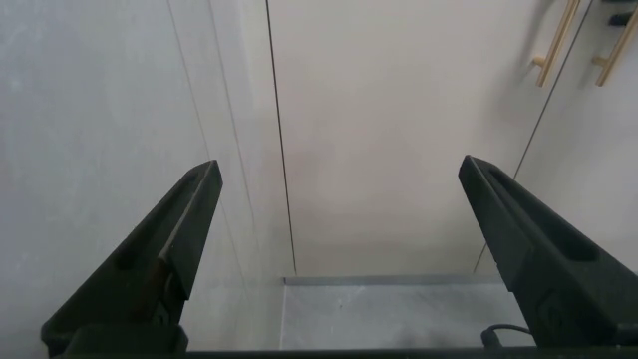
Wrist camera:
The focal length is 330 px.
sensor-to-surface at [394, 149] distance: 19.5 inches
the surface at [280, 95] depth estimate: 16.8 inches
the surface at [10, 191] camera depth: 4.6 inches
